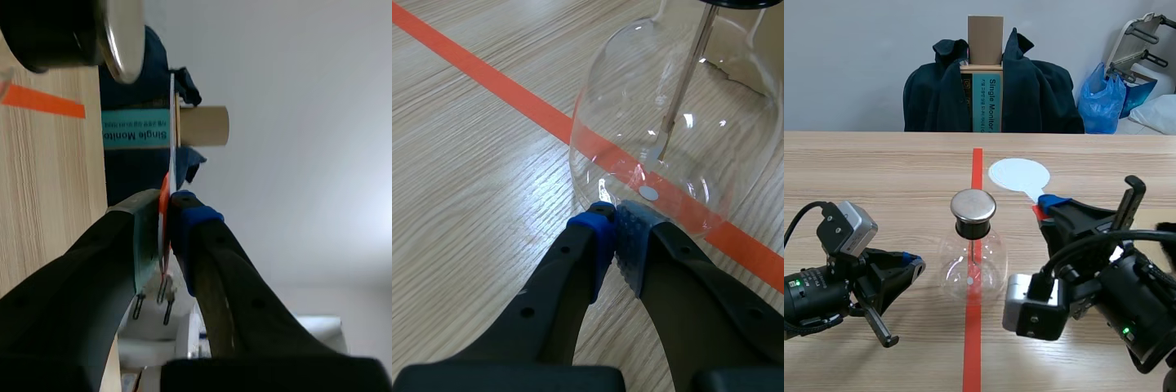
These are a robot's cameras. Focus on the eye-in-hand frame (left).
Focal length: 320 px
1. How far into the scene is the cap near [88, 34], counting from the camera? (Unit: cm)
~10.8 cm
2. If I drew a straight line from the cap near [88, 34] to the point at [352, 308], how long would it be? (Unit: cm)
~257.7 cm
3. Using depth, how far is the point at [353, 64] from the point at [117, 164]? (Unit: cm)
~81.0 cm
4. Report the depth value at the point at [152, 104]. (Unit: cm)
~56.9 cm
5. dist the point at [332, 121] to the point at [152, 104]? (Unit: cm)
~80.1 cm
6. hey which is further back, the point at [332, 121] or the point at [353, 64]
the point at [332, 121]
7. Given the point at [322, 36] and the point at [352, 308], return the one closer to the camera.
the point at [322, 36]
